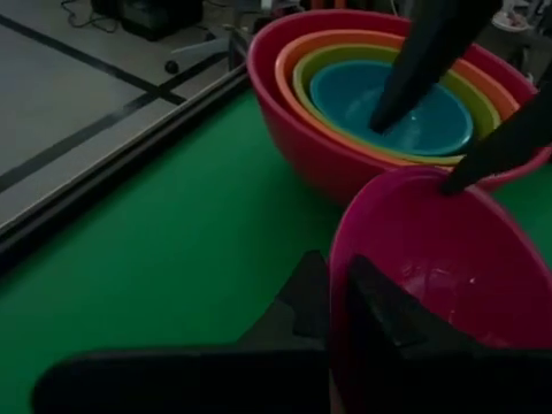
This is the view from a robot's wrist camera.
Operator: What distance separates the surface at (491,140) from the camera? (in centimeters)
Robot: Roughly 12.5 centimeters from the viewpoint.
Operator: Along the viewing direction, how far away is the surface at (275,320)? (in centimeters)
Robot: Around 6.8 centimeters.
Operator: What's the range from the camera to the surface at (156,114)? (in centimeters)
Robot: Somewhere near 180.4 centimeters.
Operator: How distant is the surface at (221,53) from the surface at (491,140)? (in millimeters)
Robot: ~2288 millimeters
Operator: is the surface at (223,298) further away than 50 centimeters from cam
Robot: no
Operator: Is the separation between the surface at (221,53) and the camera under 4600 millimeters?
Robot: yes
